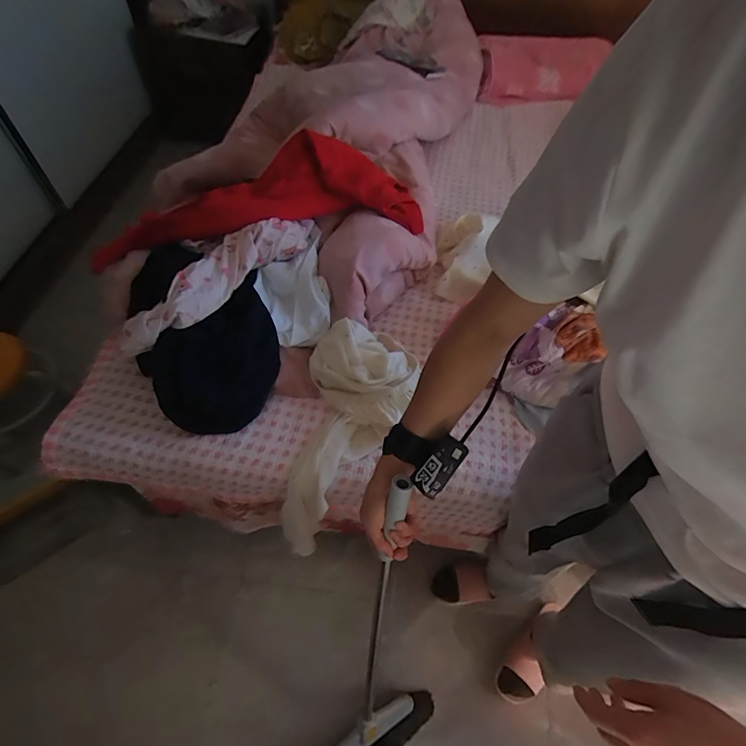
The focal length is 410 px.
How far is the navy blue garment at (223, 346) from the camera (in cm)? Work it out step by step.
Edges: (194, 249), (195, 434)
True span ≈ 37.1 cm
Span in the image = √((195 - 194)² + (434 - 249)²) = 185 px
Distance = focal length · true span / span in the image = 410 · 37.1 / 185 = 82.2 cm
